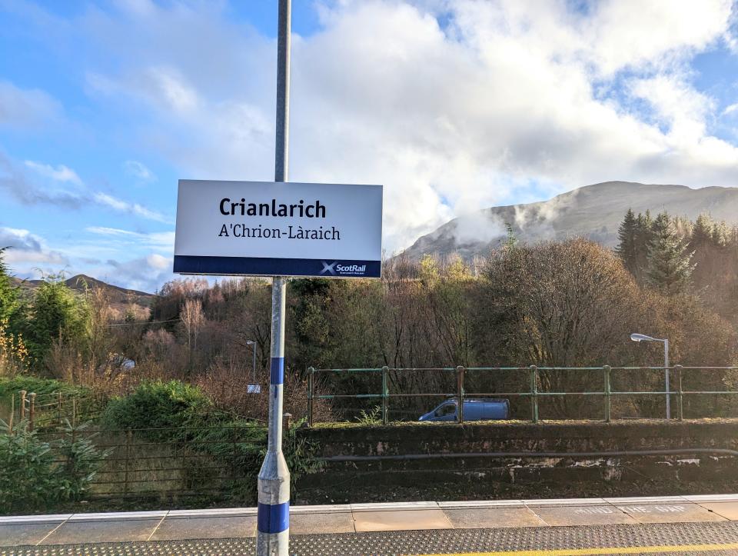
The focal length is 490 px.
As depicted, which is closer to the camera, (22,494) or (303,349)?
(22,494)

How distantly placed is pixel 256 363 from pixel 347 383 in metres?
9.76

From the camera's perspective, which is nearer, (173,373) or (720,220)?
(173,373)

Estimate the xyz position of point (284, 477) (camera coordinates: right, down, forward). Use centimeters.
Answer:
(-82, 193, 473)

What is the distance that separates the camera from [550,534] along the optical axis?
5887 millimetres

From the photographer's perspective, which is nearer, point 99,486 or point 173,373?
point 99,486

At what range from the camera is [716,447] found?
8.84m

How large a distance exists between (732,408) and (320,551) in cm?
1952

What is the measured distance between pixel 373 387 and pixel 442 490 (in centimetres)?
2499

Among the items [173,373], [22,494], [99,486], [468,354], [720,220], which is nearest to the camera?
[22,494]

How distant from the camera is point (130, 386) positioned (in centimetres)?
1717

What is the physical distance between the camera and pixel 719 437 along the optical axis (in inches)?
349

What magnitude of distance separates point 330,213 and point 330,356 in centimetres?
3041

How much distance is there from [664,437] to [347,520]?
19.8 ft

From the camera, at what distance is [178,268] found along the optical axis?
17.3ft

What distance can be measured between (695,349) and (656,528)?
2237 centimetres

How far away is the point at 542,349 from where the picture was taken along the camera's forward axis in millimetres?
27438

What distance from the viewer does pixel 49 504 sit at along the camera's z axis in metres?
7.22

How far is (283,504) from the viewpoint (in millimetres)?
4707

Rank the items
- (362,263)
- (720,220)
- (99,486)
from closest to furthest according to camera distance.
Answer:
(362,263), (99,486), (720,220)

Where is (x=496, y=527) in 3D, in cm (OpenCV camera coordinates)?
(160, 311, 612)

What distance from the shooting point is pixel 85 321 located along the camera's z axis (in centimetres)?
2914

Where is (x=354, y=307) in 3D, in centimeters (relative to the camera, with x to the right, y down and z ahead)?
(-111, 216, 3612)
